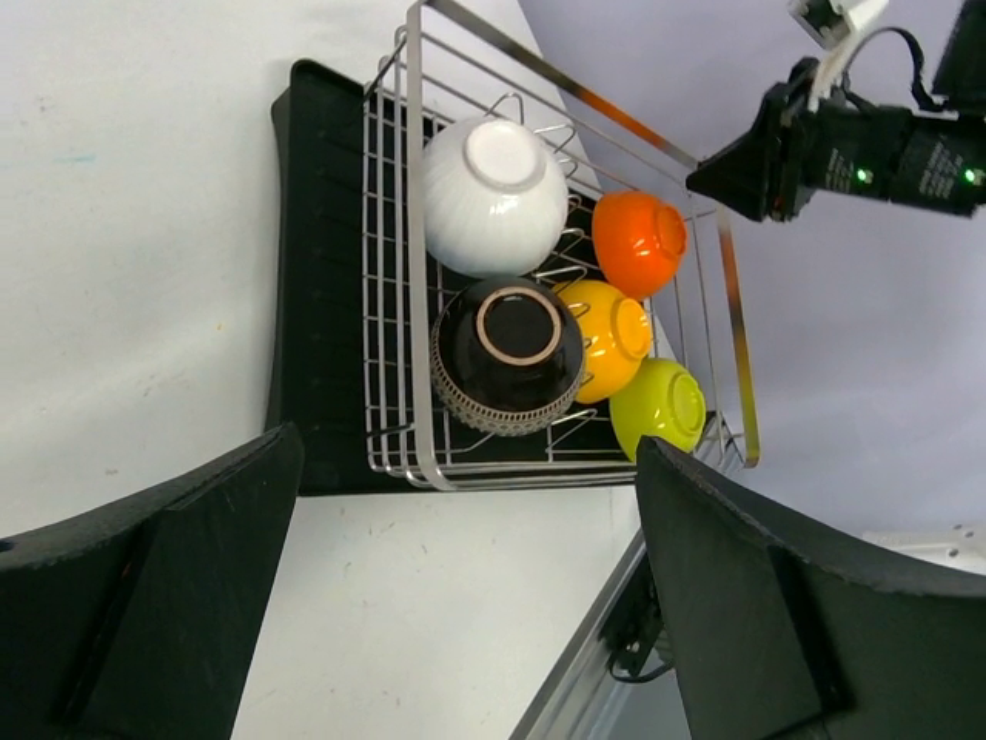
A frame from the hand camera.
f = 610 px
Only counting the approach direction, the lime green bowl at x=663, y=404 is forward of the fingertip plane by 247 millimetres.
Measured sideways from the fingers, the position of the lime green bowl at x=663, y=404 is 159 millimetres to the right.
